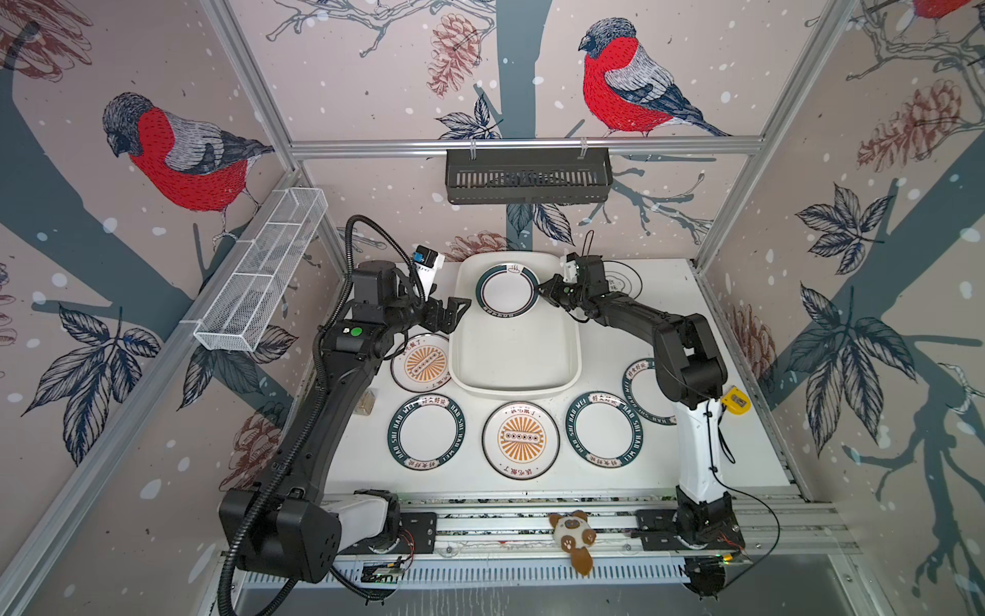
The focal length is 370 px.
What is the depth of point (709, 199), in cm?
108.7
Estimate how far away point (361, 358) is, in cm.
50.6
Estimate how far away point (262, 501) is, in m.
0.381
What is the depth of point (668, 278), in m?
1.181
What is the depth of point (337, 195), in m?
1.077
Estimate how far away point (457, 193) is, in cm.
93.2
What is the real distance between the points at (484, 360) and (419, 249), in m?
0.436
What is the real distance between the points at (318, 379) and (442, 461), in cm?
44.4
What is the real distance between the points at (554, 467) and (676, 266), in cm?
77.2
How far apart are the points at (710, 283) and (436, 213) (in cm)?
92.3
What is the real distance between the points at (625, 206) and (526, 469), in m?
0.779
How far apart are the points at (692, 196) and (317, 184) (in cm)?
107.0
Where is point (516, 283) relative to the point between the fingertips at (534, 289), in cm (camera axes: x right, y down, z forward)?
-4.8, -1.8, 3.3
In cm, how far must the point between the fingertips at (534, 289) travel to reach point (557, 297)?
10.2
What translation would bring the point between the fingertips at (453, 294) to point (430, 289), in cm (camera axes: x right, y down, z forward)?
-2.7, -0.8, -10.2
